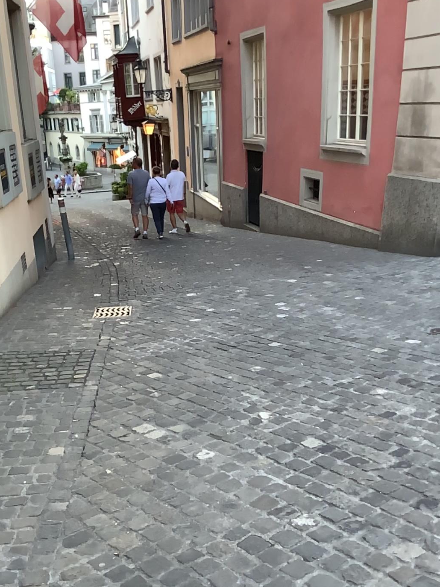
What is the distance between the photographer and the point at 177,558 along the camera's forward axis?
234 cm

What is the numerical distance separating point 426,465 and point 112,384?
2075mm

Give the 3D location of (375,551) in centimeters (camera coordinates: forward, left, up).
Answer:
(232, -54, -89)

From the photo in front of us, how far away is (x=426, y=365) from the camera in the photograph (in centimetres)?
428

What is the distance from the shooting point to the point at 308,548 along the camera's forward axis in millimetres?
2356

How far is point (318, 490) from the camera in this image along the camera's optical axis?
2791 millimetres

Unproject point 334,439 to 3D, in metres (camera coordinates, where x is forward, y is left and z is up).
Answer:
(3.31, -0.56, -0.71)

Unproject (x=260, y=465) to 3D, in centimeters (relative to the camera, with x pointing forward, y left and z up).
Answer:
(307, -18, -78)

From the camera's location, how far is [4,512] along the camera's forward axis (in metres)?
2.70

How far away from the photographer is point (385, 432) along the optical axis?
3.35 meters

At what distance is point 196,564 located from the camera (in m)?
2.29

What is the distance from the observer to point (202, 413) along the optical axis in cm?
375

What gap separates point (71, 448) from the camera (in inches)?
132

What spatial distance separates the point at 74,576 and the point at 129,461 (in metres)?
0.94
